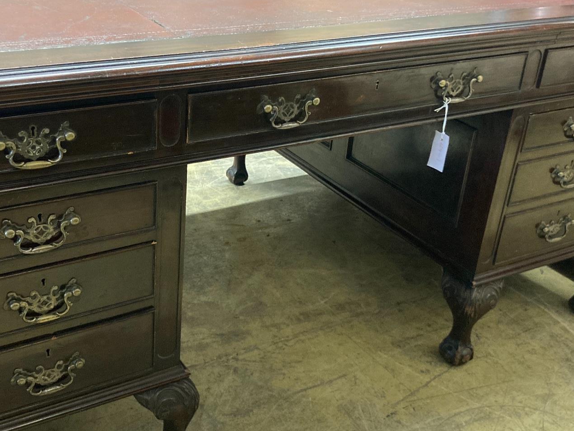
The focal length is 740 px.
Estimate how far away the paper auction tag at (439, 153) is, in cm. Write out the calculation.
Endpoints: (442, 131), (434, 169)
Physical span ~ 7.7 cm
Span in pixels = sqrt((442 - 434)**2 + (169 - 131)**2) = 39 px
Depth = focal length * physical span / span in pixels = 740 * 7.7 / 39 = 146.1 cm
